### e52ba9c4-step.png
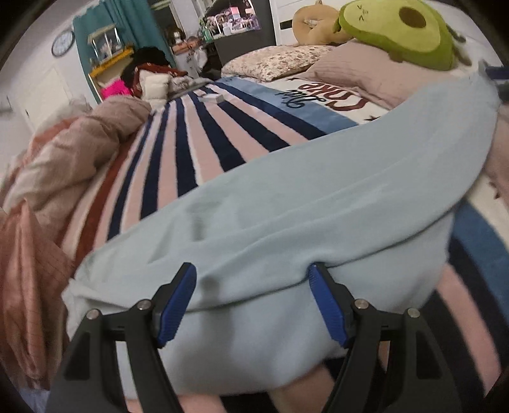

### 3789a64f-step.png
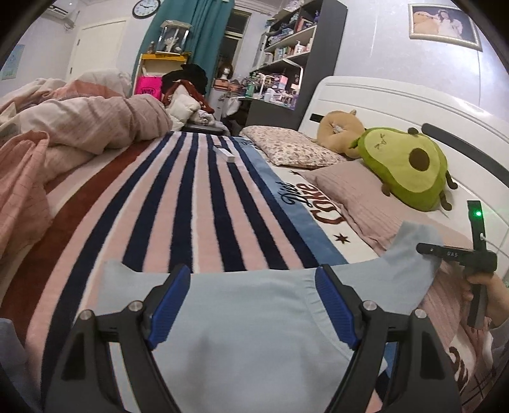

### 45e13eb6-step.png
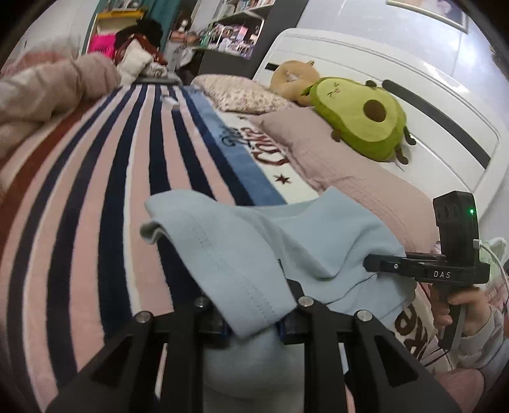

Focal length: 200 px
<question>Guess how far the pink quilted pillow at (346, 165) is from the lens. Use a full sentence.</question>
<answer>Measured from the camera, the pink quilted pillow at (346, 165) is 416 mm away.</answer>
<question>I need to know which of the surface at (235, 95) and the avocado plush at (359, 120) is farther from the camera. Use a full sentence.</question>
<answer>Measured from the camera, the farther of the surface at (235, 95) and the avocado plush at (359, 120) is the surface at (235, 95).</answer>
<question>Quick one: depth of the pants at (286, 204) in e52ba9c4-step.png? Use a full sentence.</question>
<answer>The camera's distance to the pants at (286, 204) in e52ba9c4-step.png comes out to 187 mm.</answer>
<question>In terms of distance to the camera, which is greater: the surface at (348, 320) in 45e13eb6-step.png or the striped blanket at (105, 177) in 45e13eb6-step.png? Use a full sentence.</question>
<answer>Looking at the surface at (348, 320) in 45e13eb6-step.png and the striped blanket at (105, 177) in 45e13eb6-step.png, the one further back is the striped blanket at (105, 177) in 45e13eb6-step.png.</answer>
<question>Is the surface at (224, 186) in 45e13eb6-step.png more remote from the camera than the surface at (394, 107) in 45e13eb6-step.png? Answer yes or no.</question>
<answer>no</answer>
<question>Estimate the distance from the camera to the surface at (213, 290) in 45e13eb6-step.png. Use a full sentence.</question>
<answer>The camera's distance to the surface at (213, 290) in 45e13eb6-step.png comes out to 74 mm.</answer>
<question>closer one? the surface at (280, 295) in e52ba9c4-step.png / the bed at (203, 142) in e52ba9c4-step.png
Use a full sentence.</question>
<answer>Of the surface at (280, 295) in e52ba9c4-step.png and the bed at (203, 142) in e52ba9c4-step.png, nearest the camera position is the surface at (280, 295) in e52ba9c4-step.png.</answer>
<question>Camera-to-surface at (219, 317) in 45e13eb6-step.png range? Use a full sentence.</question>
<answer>The camera sees the surface at (219, 317) in 45e13eb6-step.png at a depth of 73 mm.</answer>
